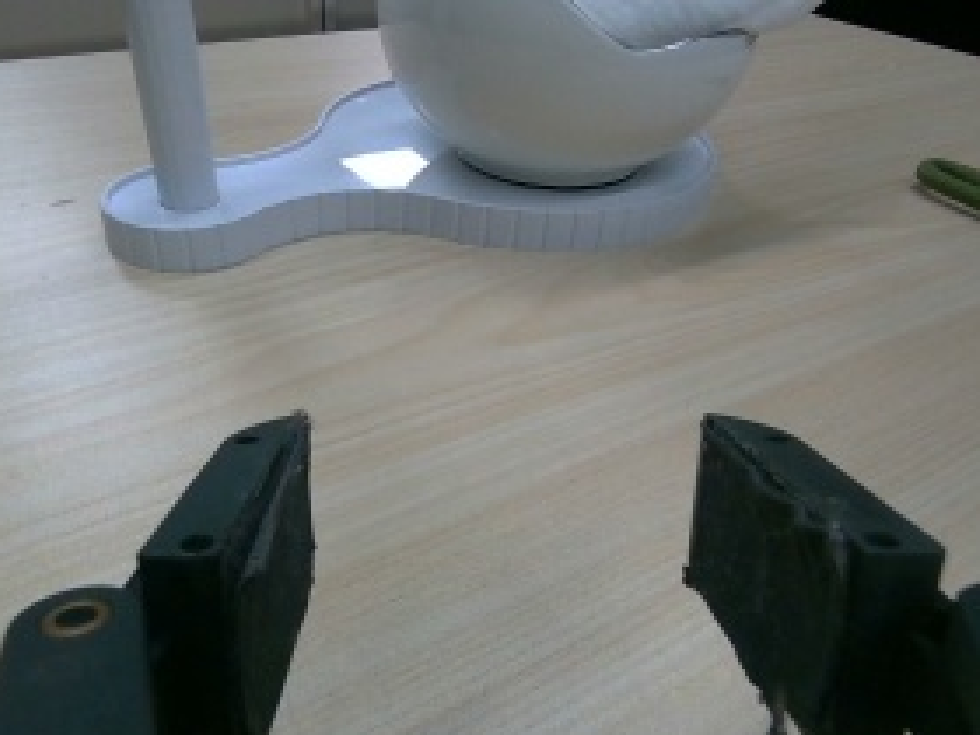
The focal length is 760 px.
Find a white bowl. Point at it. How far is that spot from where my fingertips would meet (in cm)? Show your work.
Where the fingertips would meet: at (508, 467), depth ≈ 11.4 cm
White bowl: at (554, 106), depth ≈ 23.9 cm
Ahead = object depth - fingertip depth = 23.9 - 11.4 = 12.5 cm
Right of the fingertips ≈ 2.5 cm
Down from the fingertips ≈ -10.5 cm
Straight-line distance = √(ahead² + right² + down²) = √(12.5² + 2.5² + (-10.5)²) = 16.5 cm
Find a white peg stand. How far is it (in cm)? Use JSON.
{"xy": [369, 176], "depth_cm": 27.9}
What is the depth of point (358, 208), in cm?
27.2
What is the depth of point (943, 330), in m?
0.246
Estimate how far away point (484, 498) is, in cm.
17.5
